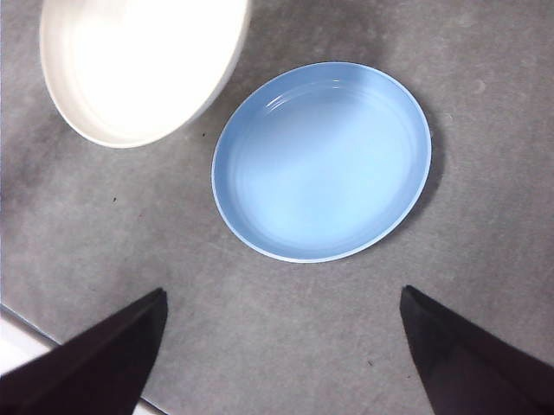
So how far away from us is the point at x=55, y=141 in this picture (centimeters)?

49 centimeters

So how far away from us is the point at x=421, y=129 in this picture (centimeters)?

33 centimeters

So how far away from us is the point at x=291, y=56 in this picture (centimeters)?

43 centimeters

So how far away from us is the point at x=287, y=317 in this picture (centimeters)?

33 centimeters

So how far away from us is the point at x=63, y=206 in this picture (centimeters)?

45 centimeters

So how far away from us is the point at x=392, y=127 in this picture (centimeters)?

36 centimeters

